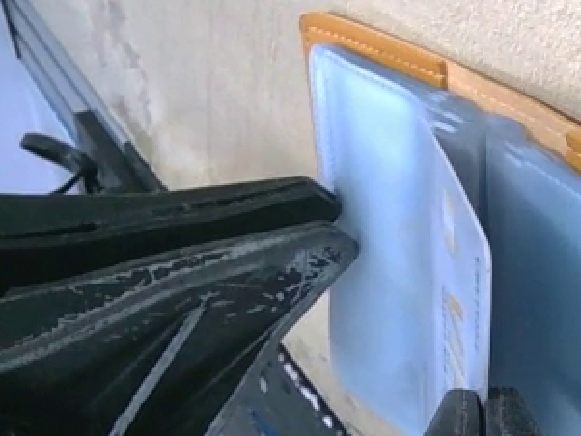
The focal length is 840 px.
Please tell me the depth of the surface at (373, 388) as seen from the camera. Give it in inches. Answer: 8.8 inches
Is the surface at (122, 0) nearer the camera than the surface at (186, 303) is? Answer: nope
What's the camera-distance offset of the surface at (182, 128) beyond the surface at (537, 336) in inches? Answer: 8.9 inches
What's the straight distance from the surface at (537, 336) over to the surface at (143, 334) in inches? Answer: 3.4 inches
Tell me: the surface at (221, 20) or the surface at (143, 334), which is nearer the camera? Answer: the surface at (143, 334)
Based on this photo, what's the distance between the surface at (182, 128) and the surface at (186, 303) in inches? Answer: 7.7 inches
